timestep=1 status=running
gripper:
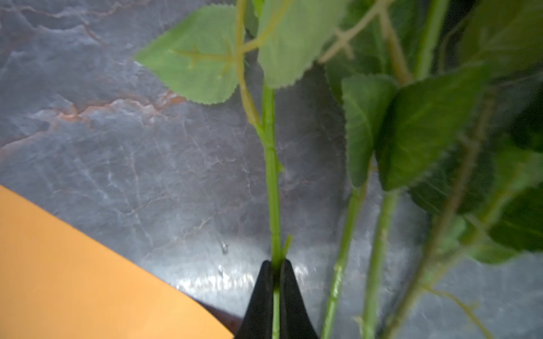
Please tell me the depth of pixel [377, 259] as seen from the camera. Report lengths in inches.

4.3 inches.

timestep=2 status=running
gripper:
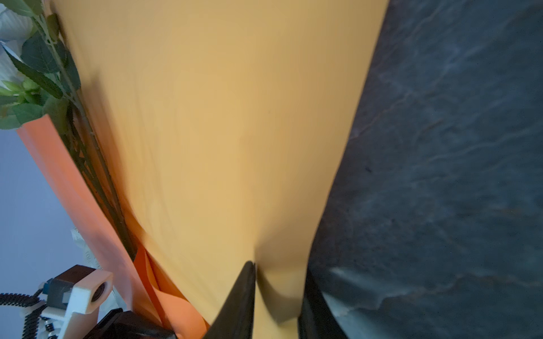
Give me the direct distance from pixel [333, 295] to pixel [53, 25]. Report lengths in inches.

13.9 inches.

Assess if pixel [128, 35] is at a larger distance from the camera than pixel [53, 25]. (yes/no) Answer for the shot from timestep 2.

No.

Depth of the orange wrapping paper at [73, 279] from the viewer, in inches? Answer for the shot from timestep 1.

3.9 inches.

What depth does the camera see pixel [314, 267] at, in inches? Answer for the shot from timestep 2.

3.6 inches.

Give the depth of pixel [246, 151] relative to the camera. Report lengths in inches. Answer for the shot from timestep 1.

3.7 inches.

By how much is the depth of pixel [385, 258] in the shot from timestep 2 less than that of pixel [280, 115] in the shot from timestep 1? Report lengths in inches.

0.8 inches.

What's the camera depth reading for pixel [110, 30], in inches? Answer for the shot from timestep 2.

4.9 inches.

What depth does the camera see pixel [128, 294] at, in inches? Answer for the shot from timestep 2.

10.4 inches.

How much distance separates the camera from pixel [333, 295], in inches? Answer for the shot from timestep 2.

3.5 inches.

